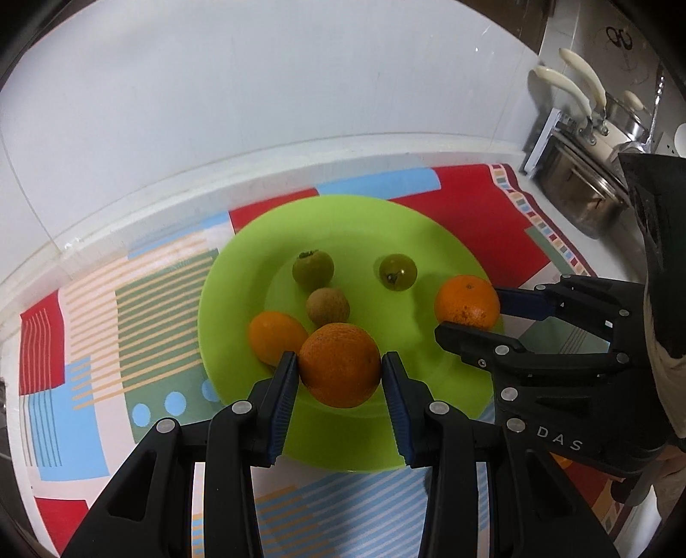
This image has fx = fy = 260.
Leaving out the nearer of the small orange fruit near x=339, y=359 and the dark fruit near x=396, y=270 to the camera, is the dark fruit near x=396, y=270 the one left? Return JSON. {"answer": "yes"}
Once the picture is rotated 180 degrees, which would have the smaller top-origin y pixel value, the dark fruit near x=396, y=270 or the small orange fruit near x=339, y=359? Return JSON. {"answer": "the small orange fruit"}
